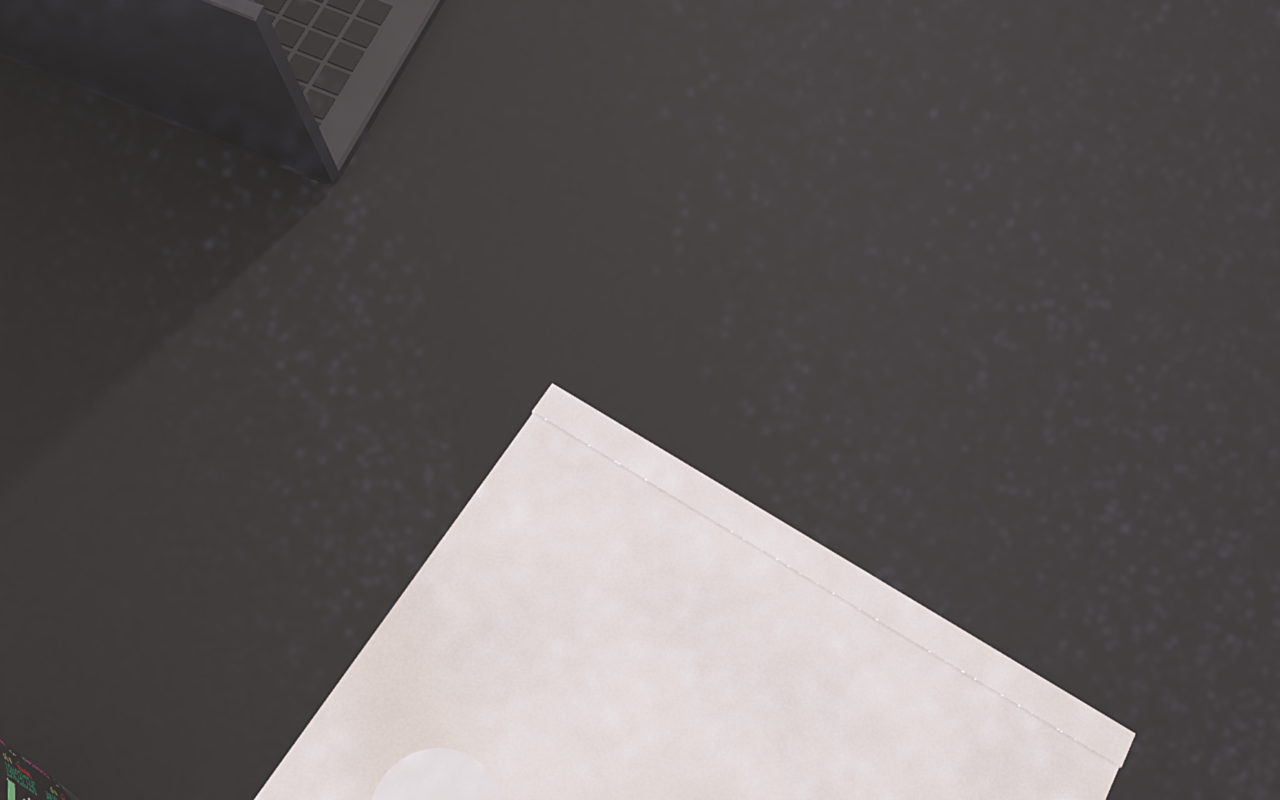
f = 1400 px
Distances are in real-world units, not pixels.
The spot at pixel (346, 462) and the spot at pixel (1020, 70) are 494 millimeters apart.
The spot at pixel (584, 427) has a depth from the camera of 458 millimeters.
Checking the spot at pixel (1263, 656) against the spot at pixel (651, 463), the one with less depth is the spot at pixel (651, 463).
